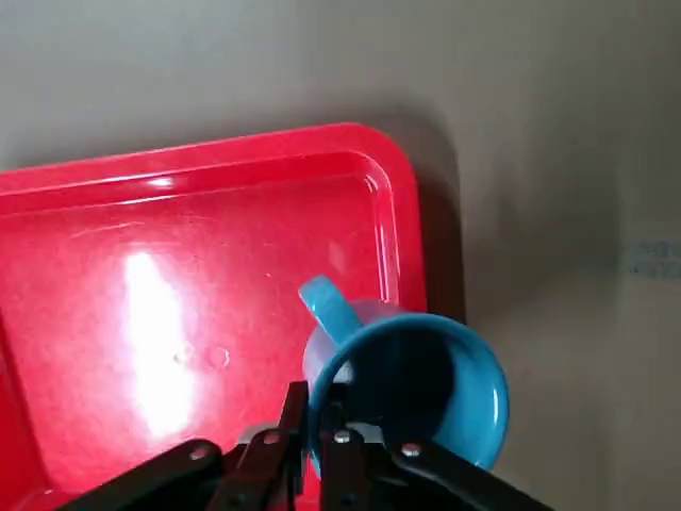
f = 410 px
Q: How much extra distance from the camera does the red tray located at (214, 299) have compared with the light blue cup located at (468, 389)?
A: 113 millimetres
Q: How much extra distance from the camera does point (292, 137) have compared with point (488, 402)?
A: 65 millimetres
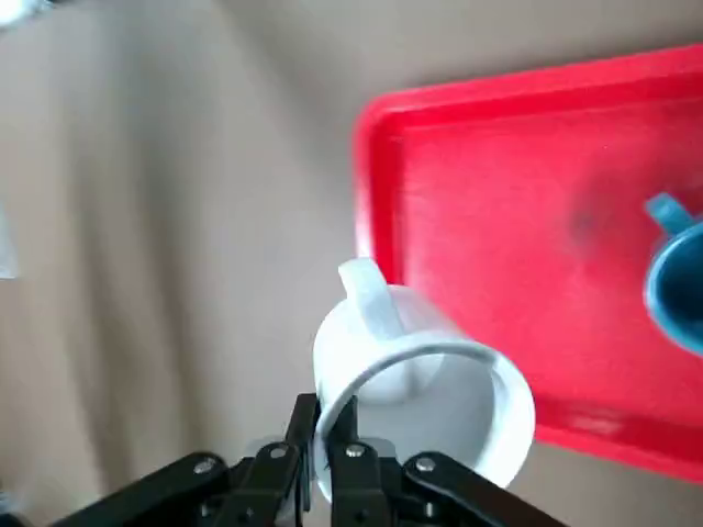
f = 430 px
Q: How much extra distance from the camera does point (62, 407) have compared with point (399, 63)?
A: 541 millimetres
